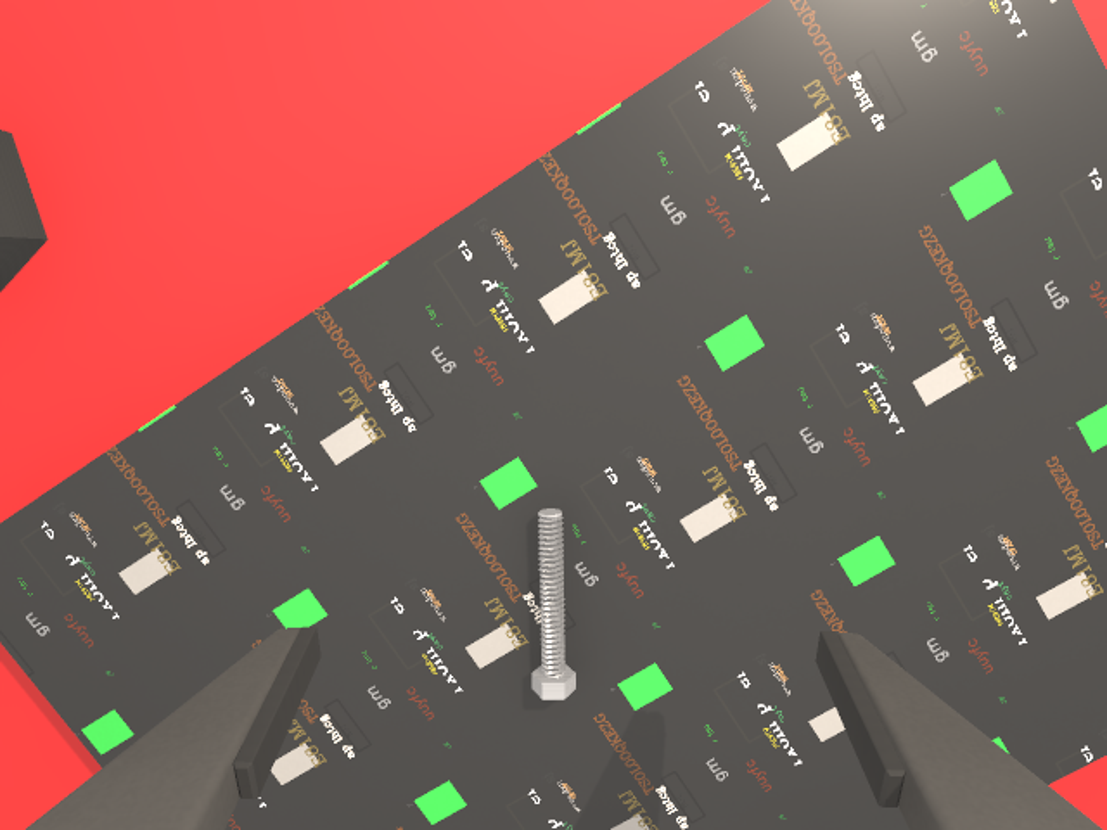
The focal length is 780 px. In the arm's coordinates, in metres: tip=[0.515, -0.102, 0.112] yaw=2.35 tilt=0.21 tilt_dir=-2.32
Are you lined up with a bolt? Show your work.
Bolt: pixel (552, 612)
Spot straight below the gripper: (569, 542)
Offset right in the image ≈ -0.004 m
Offset up in the image ≈ -0.013 m
Image right, in the arm's axes = (cos(yaw), sin(yaw)) = (cos(2.35), sin(2.35)) = (-0.703, 0.711)
Image up, in the arm's axes = (-sin(yaw), cos(yaw)) = (-0.711, -0.703)
Move = offset right × image right + offset up × image up = -0.004 × (-0.703, 0.711) + (-0.013) × (-0.711, -0.703) = (0.012, 0.006) m
Target = tip + move = (0.515, -0.102) + (0.012, 0.006) = (0.527, -0.096) m
Length of the move = √(0.012² + 0.006²) = 0.013 m
Lined up (within 0.02 m)? 0.013 < 0.02, so yes
